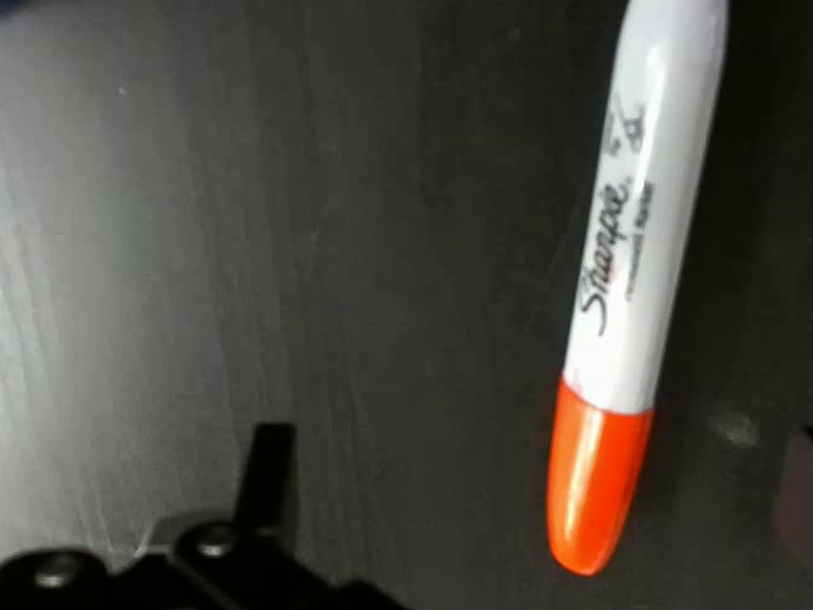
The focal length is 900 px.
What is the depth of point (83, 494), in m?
0.252
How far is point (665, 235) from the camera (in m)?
0.168
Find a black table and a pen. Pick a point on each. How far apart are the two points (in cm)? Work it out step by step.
Black table: pixel (368, 287), depth ≈ 20.4 cm
Pen: pixel (643, 203), depth ≈ 16.6 cm
Gap across the image ≈ 5.2 cm
Depth gap = 20.4 − 16.6 = 3.8 cm
Straight-line distance = √(gap across the image² + depth gap²) = √(5.2² + 3.8²) = 6.4 cm
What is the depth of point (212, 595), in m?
0.106
